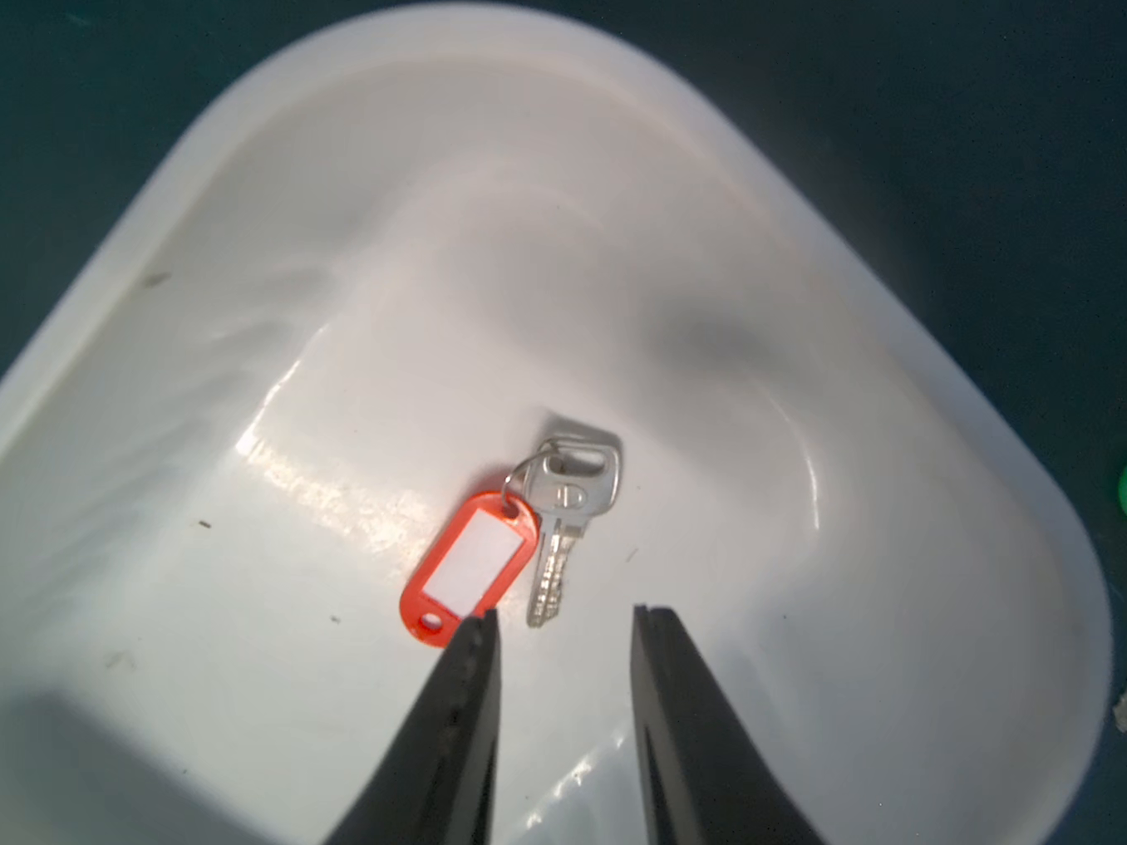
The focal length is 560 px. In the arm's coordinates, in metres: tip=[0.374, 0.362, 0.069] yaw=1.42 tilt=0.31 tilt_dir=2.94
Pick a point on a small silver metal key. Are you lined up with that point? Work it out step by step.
Small silver metal key: pixel (568, 508)
Where the gripper would land: (552, 525)
Offset right in the picture ≈ 0.003 m
Offset up in the picture ≈ 0.005 m
Picture right, in the arm's axes = (cos(yaw), sin(yaw)) = (cos(1.42), sin(1.42)) = (0.150, 0.989)
Picture up, in the arm's axes = (-sin(yaw), cos(yaw)) = (-0.989, 0.150)
Move = offset right × picture right + offset up × picture up = 0.003 × (0.150, 0.989) + 0.005 × (-0.989, 0.150) = (-0.004, 0.004) m
New position = tip + move = (0.374, 0.362) + (-0.004, 0.004) = (0.370, 0.366) m
Length of the move = √((-0.004)² + 0.004²) = 0.006 m
Lined up (within 0.02 m)? 0.006 < 0.02, so yes
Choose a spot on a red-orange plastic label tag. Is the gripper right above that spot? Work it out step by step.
Red-orange plastic label tag: pixel (469, 565)
Where the gripper would land: (552, 525)
Offset right in the picture ≈ -0.022 m
Offset up in the picture ≈ -0.009 m
Picture right, in the arm's axes = (cos(yaw), sin(yaw)) = (cos(1.42), sin(1.42)) = (0.150, 0.989)
Picture up, in the arm's axes = (-sin(yaw), cos(yaw)) = (-0.989, 0.150)
Move = offset right × picture right + offset up × picture up = -0.022 × (0.150, 0.989) + (-0.009) × (-0.989, 0.150) = (0.006, -0.023) m
New position = tip + move = (0.374, 0.362) + (0.006, -0.023) = (0.380, 0.339) m
Length of the move = √(0.006² + (-0.023)²) = 0.024 m
Lined up (within 0.02 m)? 0.024 ≥ 0.02, so no
